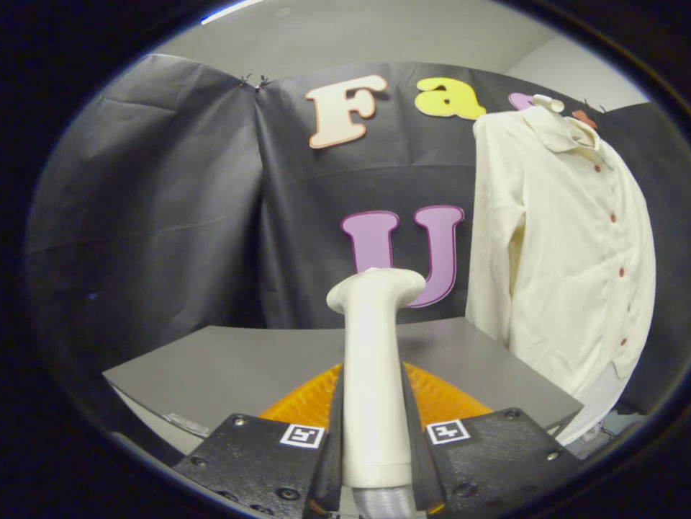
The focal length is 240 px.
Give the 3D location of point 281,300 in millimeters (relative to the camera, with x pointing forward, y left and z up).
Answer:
(586, 169, -120)

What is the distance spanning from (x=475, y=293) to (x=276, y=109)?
863 mm

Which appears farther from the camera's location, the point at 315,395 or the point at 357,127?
the point at 357,127

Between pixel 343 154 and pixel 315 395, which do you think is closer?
pixel 315 395

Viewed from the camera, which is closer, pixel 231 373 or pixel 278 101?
pixel 231 373

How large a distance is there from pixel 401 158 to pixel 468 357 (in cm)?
56.5

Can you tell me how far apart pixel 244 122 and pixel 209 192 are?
34.1cm

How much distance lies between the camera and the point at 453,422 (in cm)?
5.8

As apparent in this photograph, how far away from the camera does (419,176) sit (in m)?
0.561

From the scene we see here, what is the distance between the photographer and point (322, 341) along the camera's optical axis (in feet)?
1.097

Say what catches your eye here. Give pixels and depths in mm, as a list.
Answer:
- grey table (233, 368): 241 mm
- cream long-sleeved shirt (558, 238): 198 mm
- garment steamer (374, 375): 108 mm
- orange ridged mat (442, 396): 89 mm

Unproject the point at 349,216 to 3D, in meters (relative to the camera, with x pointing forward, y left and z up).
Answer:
(0.618, -0.009, 0.131)

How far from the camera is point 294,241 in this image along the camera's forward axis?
63.4cm

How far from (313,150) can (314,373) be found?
63.8 centimetres

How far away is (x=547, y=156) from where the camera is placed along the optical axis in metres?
0.205

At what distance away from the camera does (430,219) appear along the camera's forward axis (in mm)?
543

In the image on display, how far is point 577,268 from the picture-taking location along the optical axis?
0.187m

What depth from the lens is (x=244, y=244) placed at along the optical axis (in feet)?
1.752
